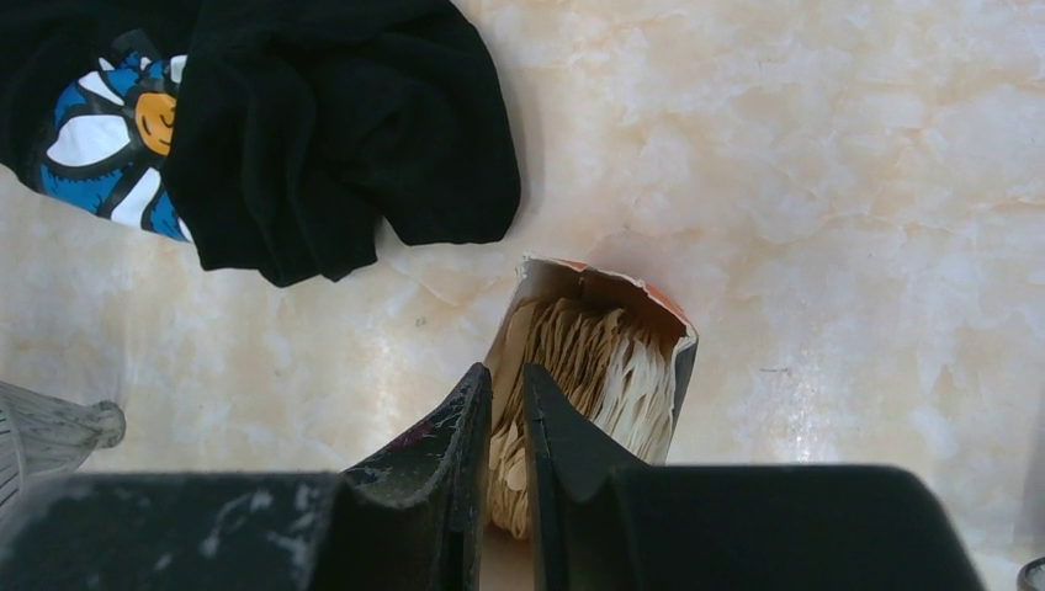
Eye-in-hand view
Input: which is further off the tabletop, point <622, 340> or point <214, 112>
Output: It's point <622, 340>.
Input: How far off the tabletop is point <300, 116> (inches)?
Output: It's 2.8 in up.
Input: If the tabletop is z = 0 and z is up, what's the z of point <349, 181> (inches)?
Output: It's 1.7 in up.
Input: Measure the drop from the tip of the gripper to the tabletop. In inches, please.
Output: The drop is 5.4 in.
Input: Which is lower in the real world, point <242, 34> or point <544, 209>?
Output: It's point <544, 209>.
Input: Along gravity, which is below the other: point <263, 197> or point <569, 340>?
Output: It's point <263, 197>.
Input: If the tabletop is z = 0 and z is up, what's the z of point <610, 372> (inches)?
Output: It's 4.8 in up.
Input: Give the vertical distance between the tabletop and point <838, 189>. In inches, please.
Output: It's 0.0 in up.
